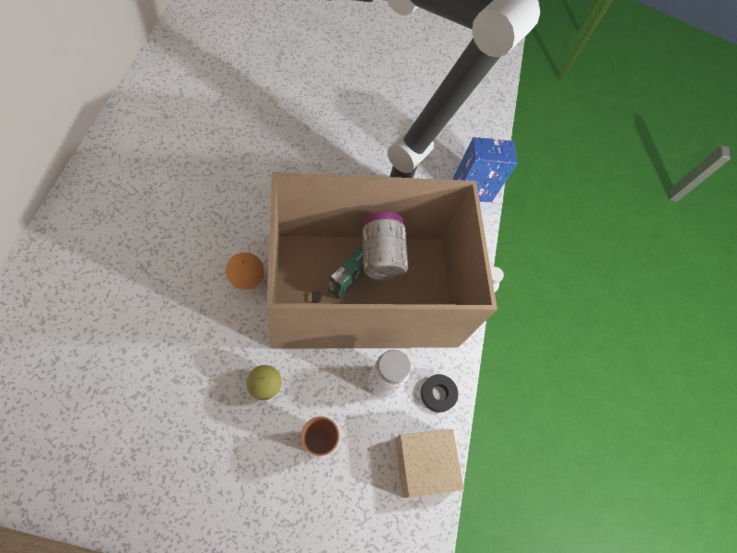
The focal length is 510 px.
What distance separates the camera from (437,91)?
0.852 metres

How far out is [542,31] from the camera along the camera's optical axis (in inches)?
101.09

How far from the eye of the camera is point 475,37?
2.323 feet

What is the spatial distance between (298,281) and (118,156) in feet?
1.638

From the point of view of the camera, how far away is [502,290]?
190.5cm

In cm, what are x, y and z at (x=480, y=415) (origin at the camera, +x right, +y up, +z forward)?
(37.4, -46.4, 169.3)

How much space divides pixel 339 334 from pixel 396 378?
5.30 inches

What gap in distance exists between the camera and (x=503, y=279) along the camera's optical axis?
1926 millimetres

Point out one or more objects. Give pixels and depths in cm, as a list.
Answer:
- cup (320, 436): 93.2 cm
- box (487, 165): 108.5 cm
- jar (389, 373): 87.7 cm

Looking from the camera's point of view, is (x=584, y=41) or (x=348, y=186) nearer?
(x=348, y=186)

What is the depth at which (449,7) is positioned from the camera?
30.15 inches

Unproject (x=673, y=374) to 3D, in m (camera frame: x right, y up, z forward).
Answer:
(1.120, -0.360, 1.858)

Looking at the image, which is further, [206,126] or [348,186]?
[206,126]

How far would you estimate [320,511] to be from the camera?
88.3 centimetres

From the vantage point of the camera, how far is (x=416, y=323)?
0.897m

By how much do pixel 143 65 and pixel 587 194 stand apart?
1.754m

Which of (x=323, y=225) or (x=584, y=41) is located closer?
(x=323, y=225)

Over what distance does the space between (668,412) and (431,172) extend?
1296 millimetres
